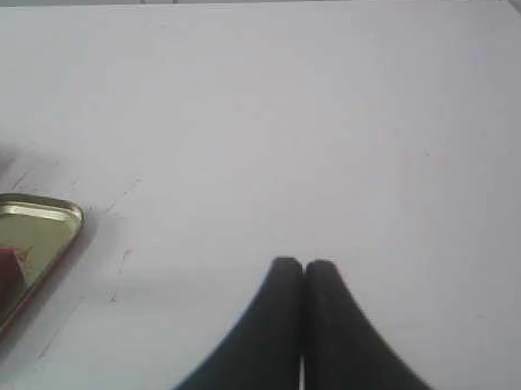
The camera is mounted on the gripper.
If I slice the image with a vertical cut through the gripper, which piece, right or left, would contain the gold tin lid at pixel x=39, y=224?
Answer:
left
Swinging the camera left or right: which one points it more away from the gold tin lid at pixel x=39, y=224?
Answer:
right
